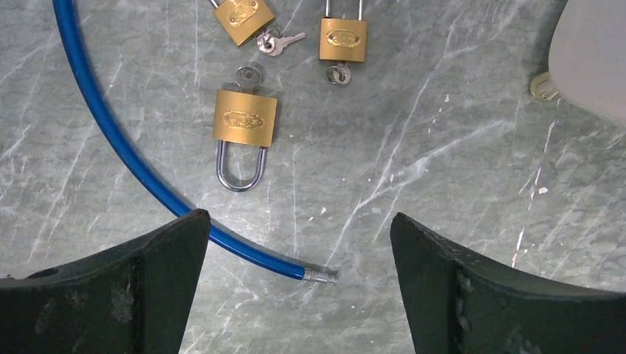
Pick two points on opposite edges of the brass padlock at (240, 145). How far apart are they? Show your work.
True size: about 10.4 cm
Opposite edges: (235, 191), (251, 66)
Size in the image = sqrt((251 - 235)^2 + (191 - 66)^2) = 126 px
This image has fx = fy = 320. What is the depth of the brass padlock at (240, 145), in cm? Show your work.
Distance from the camera = focal length * true size / size in the image = 320 * 10.4 / 126 = 26.4 cm
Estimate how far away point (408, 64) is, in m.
0.266
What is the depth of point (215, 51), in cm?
25.6
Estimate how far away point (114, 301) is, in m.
0.078
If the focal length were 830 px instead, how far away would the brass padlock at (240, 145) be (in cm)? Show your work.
Distance from the camera = focal length * true size / size in the image = 830 * 10.4 / 126 = 68.5 cm
